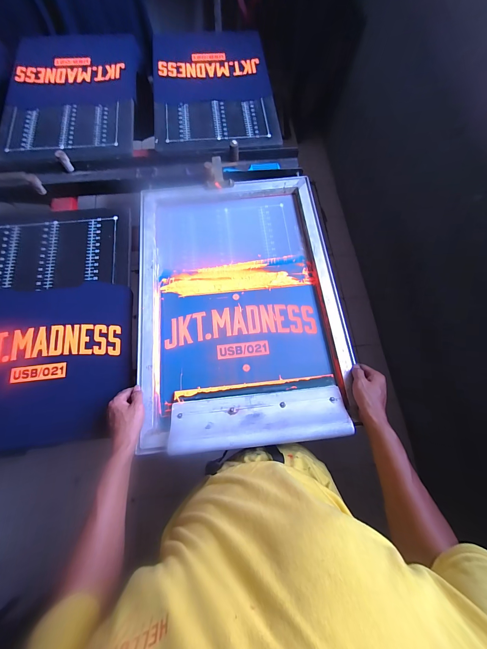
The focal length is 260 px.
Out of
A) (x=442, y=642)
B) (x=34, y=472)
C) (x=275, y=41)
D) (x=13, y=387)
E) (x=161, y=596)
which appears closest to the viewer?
(x=442, y=642)

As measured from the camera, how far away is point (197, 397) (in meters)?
0.55

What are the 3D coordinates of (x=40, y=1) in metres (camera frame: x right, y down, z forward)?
(-0.879, -1.396, 1.131)

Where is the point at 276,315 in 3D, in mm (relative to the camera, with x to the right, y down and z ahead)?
(80, -21, 627)

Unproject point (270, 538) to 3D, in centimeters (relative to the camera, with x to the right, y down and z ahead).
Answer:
(2.8, 21.7, 26.5)

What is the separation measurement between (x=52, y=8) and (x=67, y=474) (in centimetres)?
208.7

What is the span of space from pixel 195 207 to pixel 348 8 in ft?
4.96

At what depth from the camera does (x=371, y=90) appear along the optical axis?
1306 mm

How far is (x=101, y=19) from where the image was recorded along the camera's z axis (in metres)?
1.16

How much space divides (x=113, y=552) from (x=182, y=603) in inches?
9.88

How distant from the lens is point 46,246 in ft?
2.22

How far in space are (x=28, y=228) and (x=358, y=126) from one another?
64.22 inches

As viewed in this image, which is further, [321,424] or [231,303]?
[231,303]

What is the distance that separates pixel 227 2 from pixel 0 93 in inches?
50.90

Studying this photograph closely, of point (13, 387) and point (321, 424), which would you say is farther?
point (13, 387)

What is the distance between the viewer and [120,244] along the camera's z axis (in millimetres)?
688

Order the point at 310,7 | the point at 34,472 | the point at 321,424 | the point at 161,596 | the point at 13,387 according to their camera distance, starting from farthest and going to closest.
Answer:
the point at 310,7, the point at 34,472, the point at 13,387, the point at 321,424, the point at 161,596

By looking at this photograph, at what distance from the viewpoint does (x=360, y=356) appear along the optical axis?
146.7 centimetres

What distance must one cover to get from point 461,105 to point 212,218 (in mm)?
968

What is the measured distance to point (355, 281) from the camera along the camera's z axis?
152.0 cm

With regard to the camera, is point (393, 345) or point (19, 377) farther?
point (393, 345)

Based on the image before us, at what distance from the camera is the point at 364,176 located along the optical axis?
1.45m

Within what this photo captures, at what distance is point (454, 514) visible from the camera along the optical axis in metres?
1.19
